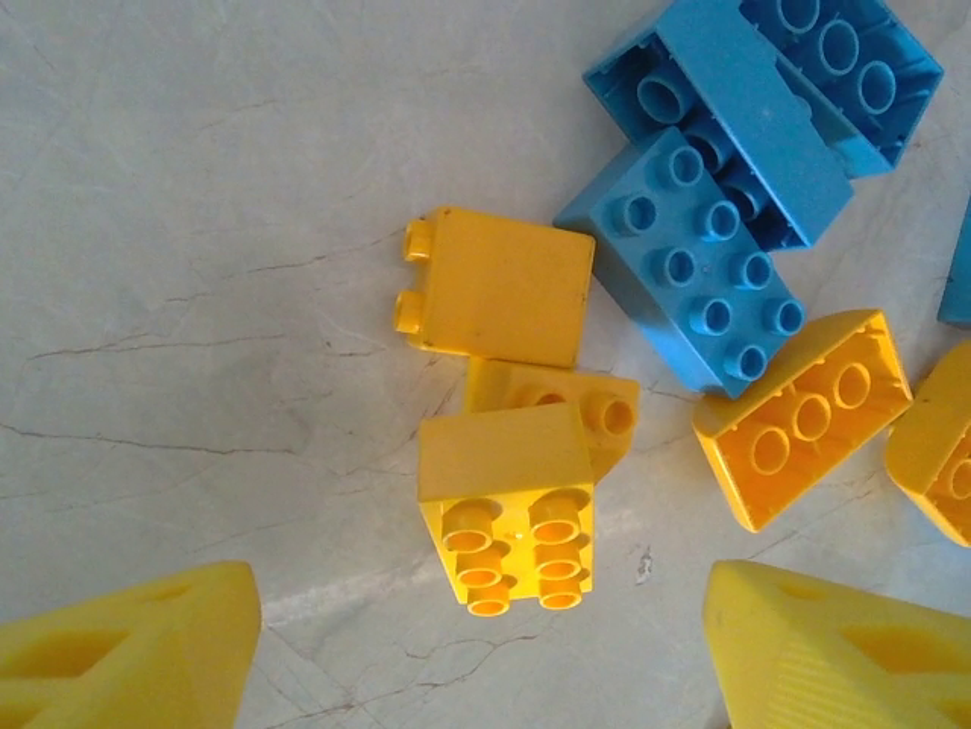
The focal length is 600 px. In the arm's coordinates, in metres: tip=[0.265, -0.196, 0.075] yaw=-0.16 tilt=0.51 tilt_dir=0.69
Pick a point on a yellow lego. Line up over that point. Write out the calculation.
Yellow lego: at (509, 509)
Where the gripper would land: (446, 549)
Offset right in the picture ≈ 0.011 m
Offset up in the picture ≈ 0.008 m
Picture right, in the arm's axes = (cos(yaw), sin(yaw)) = (cos(-0.16), sin(-0.16)) = (0.987, -0.159)
Picture up, in the arm's axes = (-sin(yaw), cos(yaw)) = (0.159, 0.987)
Move = offset right × picture right + offset up × picture up = 0.011 × (0.987, -0.159) + 0.008 × (0.159, 0.987) = (0.012, 0.006) m
New position = tip + move = (0.265, -0.196) + (0.012, 0.006) = (0.277, -0.190) m
Length of the move = √(0.012² + 0.006²) = 0.013 m
Lined up already (within 0.02 m)? 0.013 < 0.02, so yes
